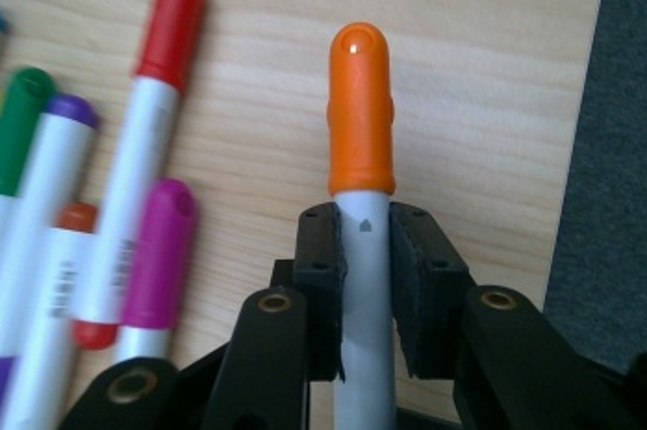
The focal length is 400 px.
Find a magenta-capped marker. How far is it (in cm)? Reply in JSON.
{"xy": [162, 252], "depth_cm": 12.8}
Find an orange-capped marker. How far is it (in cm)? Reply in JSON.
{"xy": [358, 102], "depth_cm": 9.4}
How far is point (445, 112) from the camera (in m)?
0.141
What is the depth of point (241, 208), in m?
0.142
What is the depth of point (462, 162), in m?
0.138
